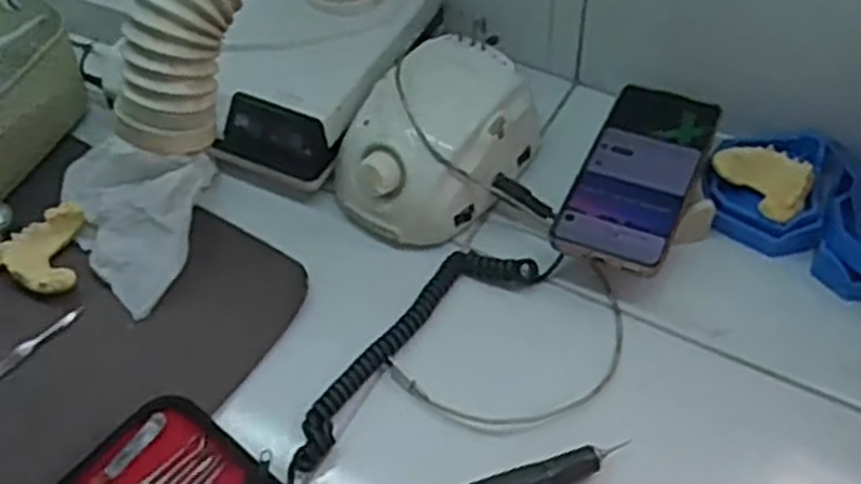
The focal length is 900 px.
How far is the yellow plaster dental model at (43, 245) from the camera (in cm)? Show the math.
Edges: (52, 207), (51, 295)
Real span parallel to the image plane: about 6.1 cm
Span in the image = sqrt((52 - 51)^2 + (295 - 207)^2) = 88 px
Distance = focal length * real span / span in the image = 900 * 6.1 / 88 = 62.4 cm
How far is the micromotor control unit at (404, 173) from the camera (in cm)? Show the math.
Edges: (509, 59), (362, 225)
Real span parallel to the image plane: about 15.9 cm
Span in the image = sqrt((509 - 362)^2 + (225 - 59)^2) = 222 px
Distance = focal length * real span / span in the image = 900 * 15.9 / 222 = 64.5 cm
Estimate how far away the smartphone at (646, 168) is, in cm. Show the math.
Edges: (668, 91), (620, 267)
Real span parallel to the image plane: about 12.6 cm
Span in the image = sqrt((668 - 620)^2 + (267 - 91)^2) = 182 px
Distance = focal length * real span / span in the image = 900 * 12.6 / 182 = 62.3 cm
